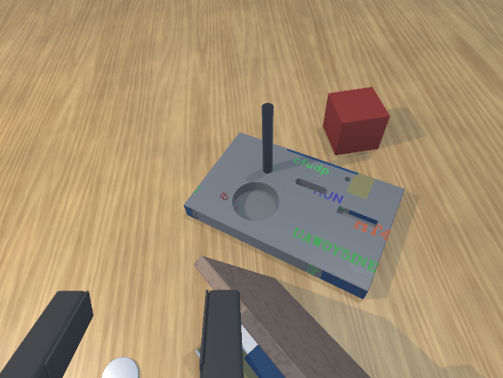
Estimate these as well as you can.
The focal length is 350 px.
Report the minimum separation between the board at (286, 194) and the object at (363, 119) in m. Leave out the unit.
0.021
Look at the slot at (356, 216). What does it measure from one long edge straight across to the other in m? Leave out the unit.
0.006
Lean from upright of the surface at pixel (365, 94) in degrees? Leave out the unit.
90
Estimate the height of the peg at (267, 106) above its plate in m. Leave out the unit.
0.062
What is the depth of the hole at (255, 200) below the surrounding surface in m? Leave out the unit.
0.010
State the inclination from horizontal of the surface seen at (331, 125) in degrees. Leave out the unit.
90
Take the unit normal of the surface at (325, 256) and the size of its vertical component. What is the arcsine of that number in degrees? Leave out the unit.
90
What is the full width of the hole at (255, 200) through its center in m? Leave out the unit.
0.034
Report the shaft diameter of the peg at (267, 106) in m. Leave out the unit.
0.007
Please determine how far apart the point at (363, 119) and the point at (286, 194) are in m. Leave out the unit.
0.081
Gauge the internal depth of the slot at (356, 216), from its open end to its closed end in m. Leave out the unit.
0.005
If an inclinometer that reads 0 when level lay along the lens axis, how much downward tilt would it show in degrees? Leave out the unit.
53
